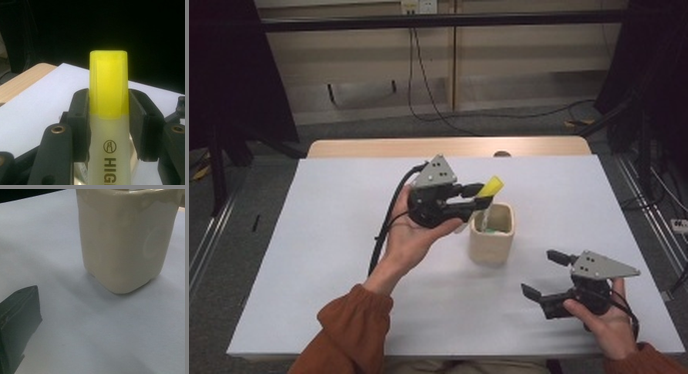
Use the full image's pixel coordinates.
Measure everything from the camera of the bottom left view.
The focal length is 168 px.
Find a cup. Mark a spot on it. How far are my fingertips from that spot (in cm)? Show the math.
Where the fingertips would meet: pixel (112, 290), depth ≈ 11.2 cm
Cup: pixel (128, 235), depth ≈ 13.7 cm
Ahead = object depth − fingertip depth = 13.7 − 11.2 = 2.5 cm
Right of the fingertips ≈ 1.5 cm
Down from the fingertips ≈ -4.4 cm
Distance = √(ahead² + right² + down²) = √(2.5² + 1.5² + (-4.4)²) = 5.3 cm
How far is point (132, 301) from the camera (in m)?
0.183
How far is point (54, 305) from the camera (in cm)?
18.3
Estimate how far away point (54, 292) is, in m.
0.198
